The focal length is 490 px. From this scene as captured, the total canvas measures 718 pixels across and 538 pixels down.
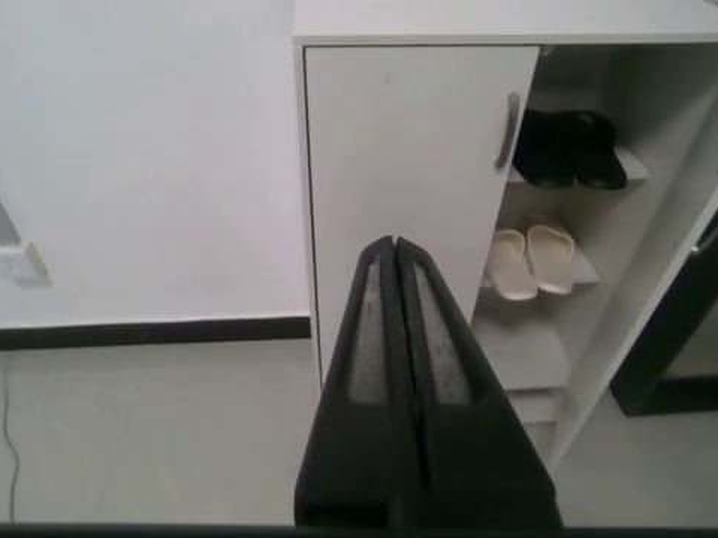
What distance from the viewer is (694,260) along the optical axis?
81.4 centimetres

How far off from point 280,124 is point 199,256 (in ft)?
1.098

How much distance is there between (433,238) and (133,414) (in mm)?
753

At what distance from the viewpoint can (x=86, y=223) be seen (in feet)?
3.016

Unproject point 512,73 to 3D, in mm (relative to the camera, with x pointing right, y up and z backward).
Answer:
(161, 206, -523)

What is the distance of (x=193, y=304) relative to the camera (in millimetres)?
1080

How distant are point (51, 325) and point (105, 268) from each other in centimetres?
22.9

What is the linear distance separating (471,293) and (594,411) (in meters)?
0.545

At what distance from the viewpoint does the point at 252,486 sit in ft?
3.020

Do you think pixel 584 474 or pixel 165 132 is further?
pixel 584 474

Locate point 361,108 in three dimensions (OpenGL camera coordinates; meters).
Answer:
(0.002, 0.170, -0.524)

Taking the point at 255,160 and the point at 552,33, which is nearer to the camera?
the point at 552,33

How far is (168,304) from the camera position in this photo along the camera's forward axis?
1074mm

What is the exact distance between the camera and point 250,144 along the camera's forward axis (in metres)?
0.843

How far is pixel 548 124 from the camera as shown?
76.5 cm

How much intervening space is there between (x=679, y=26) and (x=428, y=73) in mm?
278

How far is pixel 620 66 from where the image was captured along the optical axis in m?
0.783

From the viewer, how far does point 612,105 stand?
0.801 meters

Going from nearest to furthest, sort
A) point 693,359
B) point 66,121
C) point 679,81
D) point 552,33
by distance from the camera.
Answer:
point 552,33 < point 679,81 < point 66,121 < point 693,359

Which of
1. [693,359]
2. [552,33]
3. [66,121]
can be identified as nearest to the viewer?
[552,33]

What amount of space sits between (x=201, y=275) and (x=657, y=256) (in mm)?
824

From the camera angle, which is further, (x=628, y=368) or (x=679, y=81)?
(x=628, y=368)

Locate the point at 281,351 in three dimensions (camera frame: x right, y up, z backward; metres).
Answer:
(-0.178, -0.191, -1.134)
